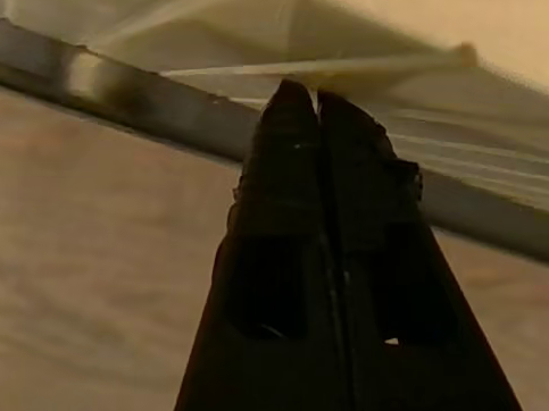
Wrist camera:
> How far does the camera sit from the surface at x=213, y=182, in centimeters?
49.5 cm.
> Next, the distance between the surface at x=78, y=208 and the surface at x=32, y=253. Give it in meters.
0.041 m.
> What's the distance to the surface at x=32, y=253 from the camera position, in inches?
18.2 in.
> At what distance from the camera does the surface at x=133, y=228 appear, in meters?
0.482 m.
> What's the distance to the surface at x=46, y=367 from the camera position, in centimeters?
47.6 cm.
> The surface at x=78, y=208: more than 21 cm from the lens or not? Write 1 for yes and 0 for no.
1
